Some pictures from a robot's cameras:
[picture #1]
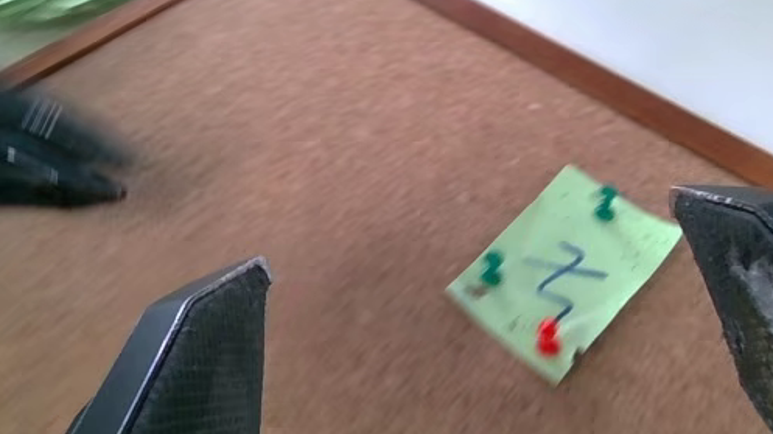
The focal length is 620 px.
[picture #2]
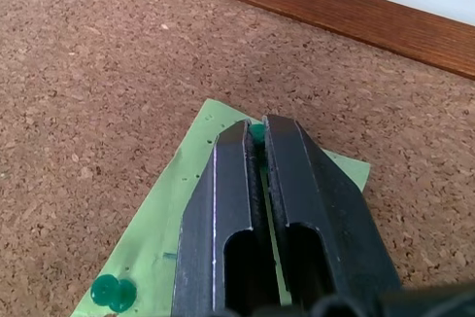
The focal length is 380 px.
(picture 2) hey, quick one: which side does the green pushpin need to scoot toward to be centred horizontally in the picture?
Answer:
right
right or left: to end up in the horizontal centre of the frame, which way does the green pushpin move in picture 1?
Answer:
left
